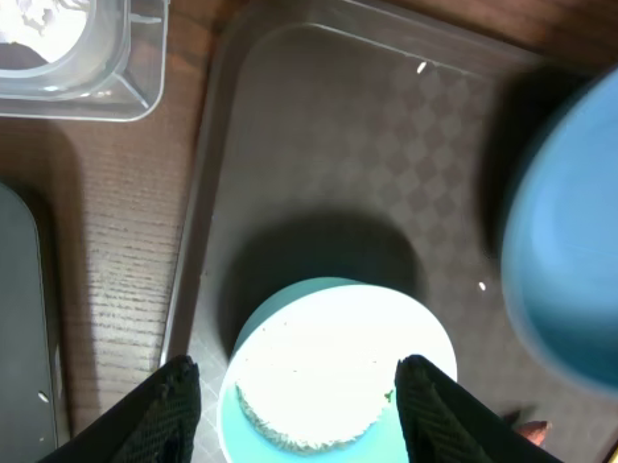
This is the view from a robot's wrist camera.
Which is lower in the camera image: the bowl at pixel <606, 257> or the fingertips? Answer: The fingertips.
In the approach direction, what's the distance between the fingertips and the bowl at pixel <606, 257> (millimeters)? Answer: Approx. 166 millimeters.
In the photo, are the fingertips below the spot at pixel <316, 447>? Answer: No.
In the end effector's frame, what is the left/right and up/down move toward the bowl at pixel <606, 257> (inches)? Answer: Right: 7.9 inches, down: 2.6 inches.
